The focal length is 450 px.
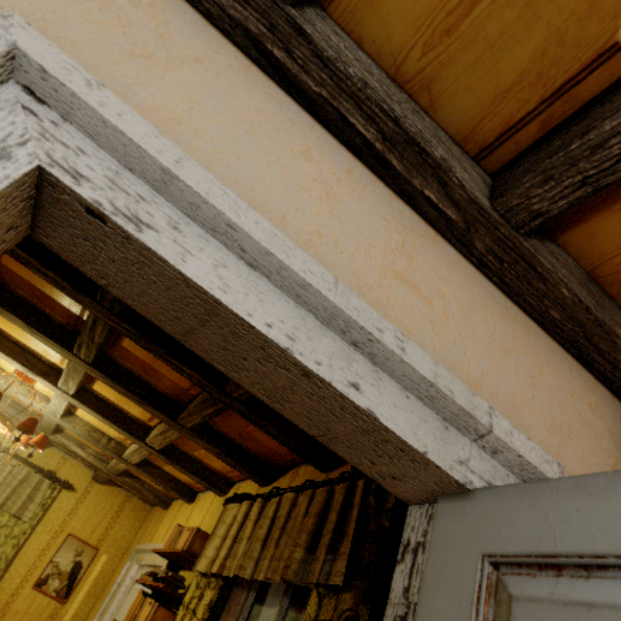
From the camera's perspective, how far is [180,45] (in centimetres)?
109

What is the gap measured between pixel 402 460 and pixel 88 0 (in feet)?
4.01

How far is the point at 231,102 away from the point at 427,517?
111 cm

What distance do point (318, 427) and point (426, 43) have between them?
985 millimetres

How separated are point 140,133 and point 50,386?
3538 mm

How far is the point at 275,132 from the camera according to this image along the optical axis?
1150mm

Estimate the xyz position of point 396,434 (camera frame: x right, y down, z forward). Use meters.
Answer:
(0.18, 0.26, 0.96)

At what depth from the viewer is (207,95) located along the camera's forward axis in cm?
107

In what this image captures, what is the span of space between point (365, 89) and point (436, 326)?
628 mm

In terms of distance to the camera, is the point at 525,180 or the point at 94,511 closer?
the point at 525,180

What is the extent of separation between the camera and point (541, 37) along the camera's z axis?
42.4 inches

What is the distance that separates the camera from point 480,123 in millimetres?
1249

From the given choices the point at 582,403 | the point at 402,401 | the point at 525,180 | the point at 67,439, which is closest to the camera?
the point at 402,401

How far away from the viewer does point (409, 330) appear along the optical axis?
44.2 inches

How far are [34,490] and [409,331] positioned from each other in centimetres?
578

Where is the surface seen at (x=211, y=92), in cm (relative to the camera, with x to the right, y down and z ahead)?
(-24, -51, 108)

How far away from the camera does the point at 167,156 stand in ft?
2.79

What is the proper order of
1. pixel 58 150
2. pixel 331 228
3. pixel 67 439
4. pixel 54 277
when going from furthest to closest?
pixel 67 439 → pixel 54 277 → pixel 331 228 → pixel 58 150

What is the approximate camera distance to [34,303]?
2974 mm

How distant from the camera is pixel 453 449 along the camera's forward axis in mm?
1029

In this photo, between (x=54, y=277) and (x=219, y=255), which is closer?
(x=219, y=255)

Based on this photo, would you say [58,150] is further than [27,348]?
No

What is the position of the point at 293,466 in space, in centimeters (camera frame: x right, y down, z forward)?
(-13, 116, 333)
